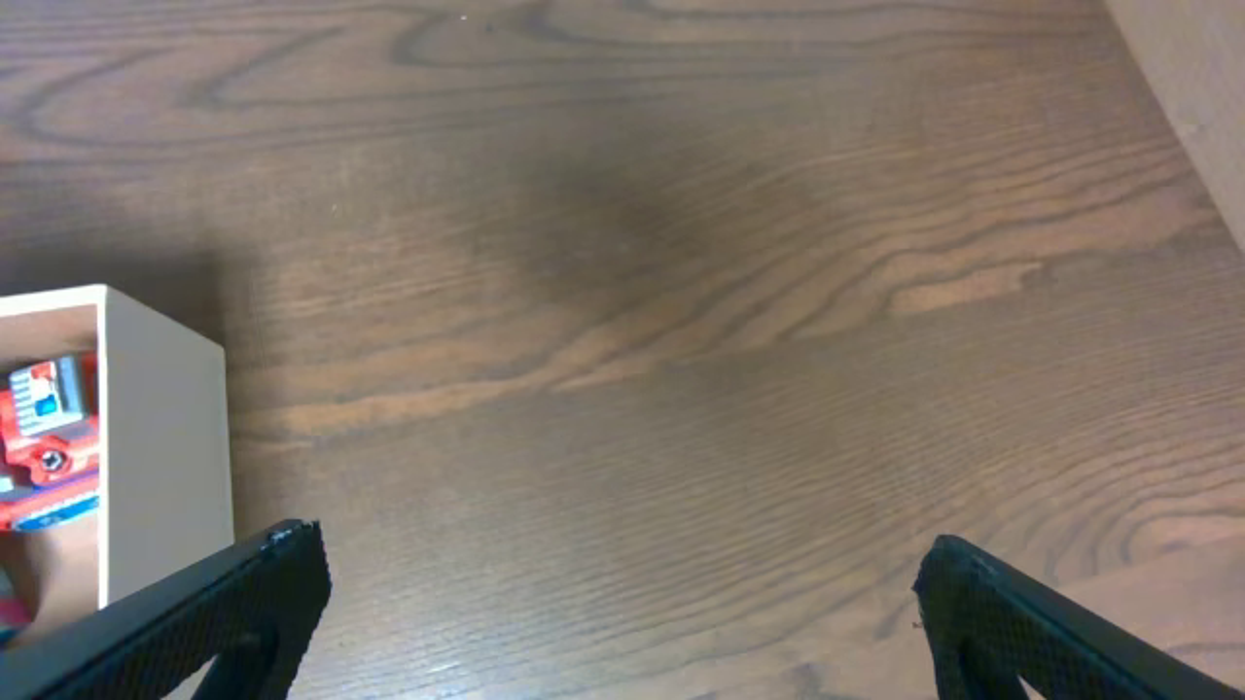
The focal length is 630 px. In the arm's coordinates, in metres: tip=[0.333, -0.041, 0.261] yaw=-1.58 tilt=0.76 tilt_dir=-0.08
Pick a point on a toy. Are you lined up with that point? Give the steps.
Toy: at (49, 417)
Spot straight below the gripper: (584, 567)
Error right in the image ≈ -0.234 m
Error up in the image ≈ 0.059 m
Image right, in the arm's axes = (cos(yaw), sin(yaw)) = (cos(-1.58), sin(-1.58)) = (-0.009, -1.000)
Image up, in the arm's axes = (-sin(yaw), cos(yaw)) = (1.000, -0.009)
Move = error right × image right + error up × image up = -0.234 × (-0.009, -1.000) + 0.059 × (1.000, -0.009) = (0.061, 0.233) m
New position = tip + move = (0.333, -0.041) + (0.061, 0.233) = (0.394, 0.192) m
Distance to move = √(0.061² + 0.233²) = 0.241 m
Lined up (within 0.02 m)? 0.241 ≥ 0.02, so no
